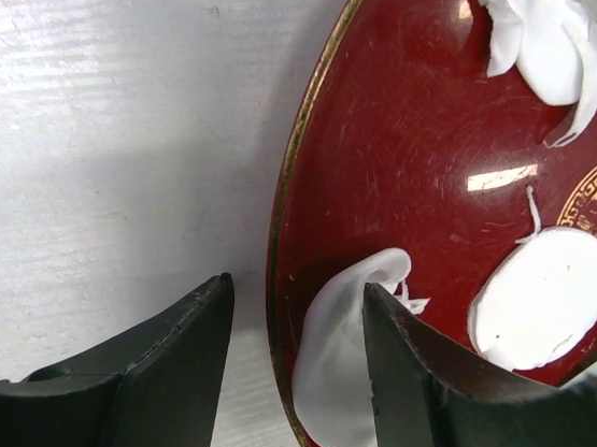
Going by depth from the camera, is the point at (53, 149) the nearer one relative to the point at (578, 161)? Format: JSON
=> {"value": true}
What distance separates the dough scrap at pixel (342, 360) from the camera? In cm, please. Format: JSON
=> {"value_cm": 14.2}
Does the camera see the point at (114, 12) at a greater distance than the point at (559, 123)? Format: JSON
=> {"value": false}
